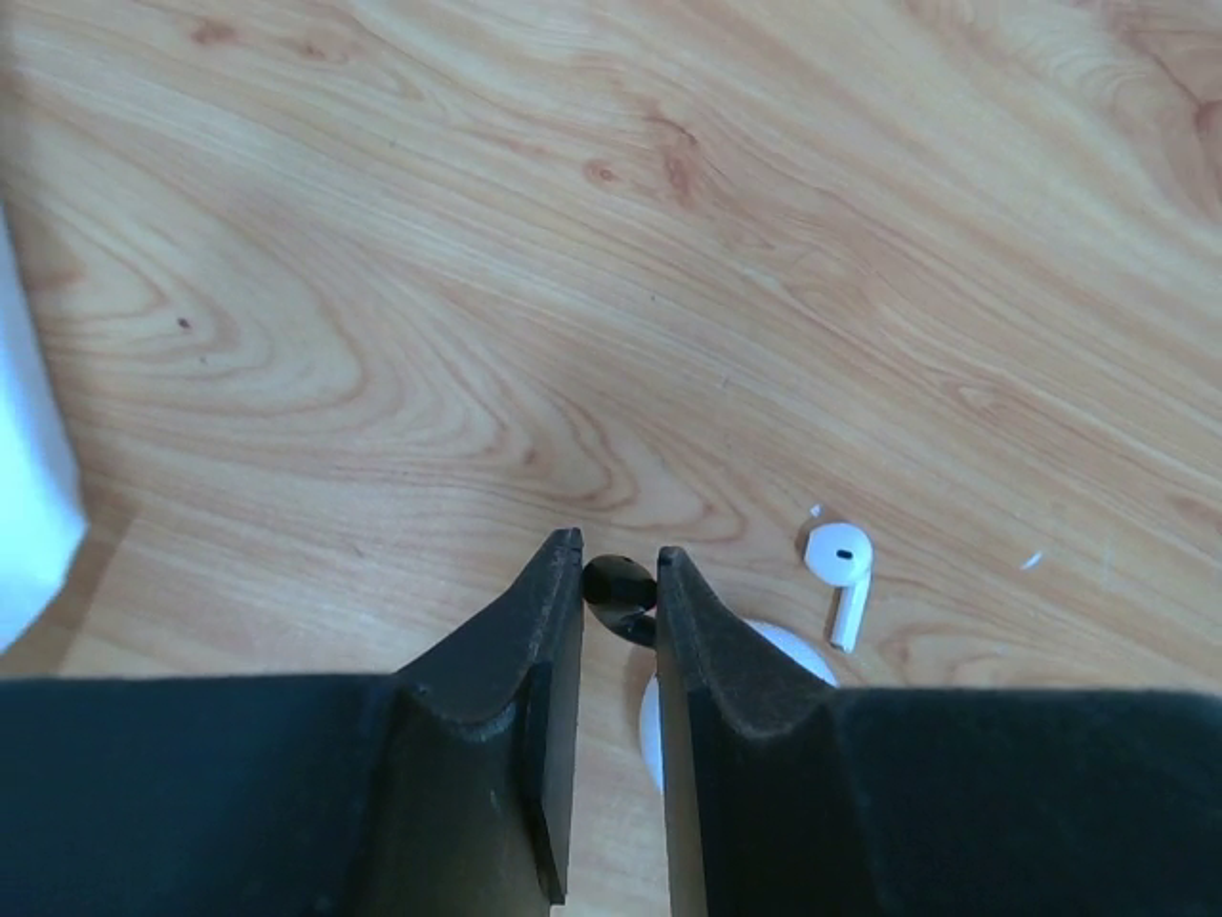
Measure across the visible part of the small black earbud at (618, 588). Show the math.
True span ≈ 1.6 cm
Edges: (617, 636), (620, 557)
Span in the image = √((620 - 617)² + (636 - 557)²) = 79 px
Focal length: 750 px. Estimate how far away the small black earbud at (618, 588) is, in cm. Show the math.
Distance from the camera = focal length × true span / span in the image = 750 × 1.6 / 79 = 15.2 cm
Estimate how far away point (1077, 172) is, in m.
0.21
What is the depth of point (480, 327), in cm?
18.2
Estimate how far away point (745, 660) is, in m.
0.09
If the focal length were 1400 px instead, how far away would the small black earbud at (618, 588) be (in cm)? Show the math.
Distance from the camera = focal length × true span / span in the image = 1400 × 1.6 / 79 = 28.4 cm
